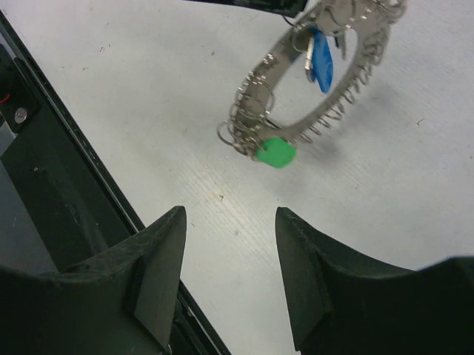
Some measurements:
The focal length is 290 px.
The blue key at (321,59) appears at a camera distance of 16 centimetres.
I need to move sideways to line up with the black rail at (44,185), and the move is 30 centimetres left.
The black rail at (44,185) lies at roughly 46 centimetres from the camera.
